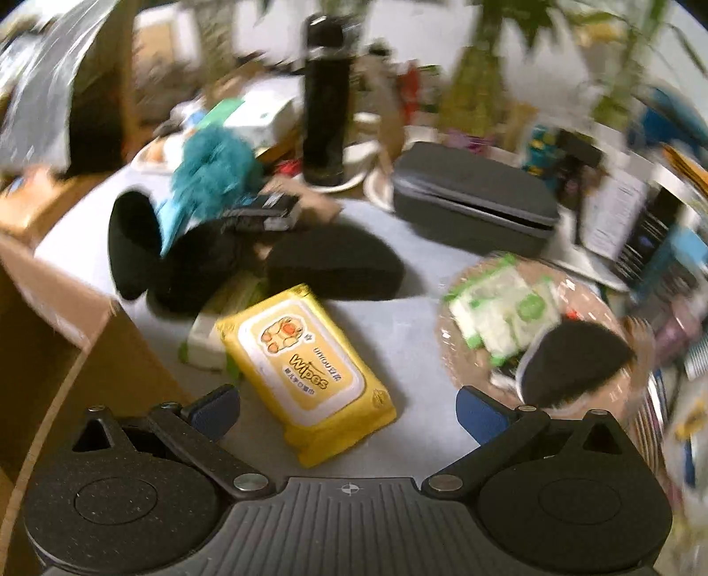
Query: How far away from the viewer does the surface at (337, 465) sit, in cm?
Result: Roughly 23.4 cm
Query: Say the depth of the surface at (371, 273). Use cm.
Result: Roughly 30.2 cm
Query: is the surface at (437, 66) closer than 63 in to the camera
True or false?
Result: True
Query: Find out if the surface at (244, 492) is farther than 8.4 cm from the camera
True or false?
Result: False
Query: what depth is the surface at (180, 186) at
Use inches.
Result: Roughly 13.4 in
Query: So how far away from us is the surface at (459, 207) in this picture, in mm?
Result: Roughly 321 mm
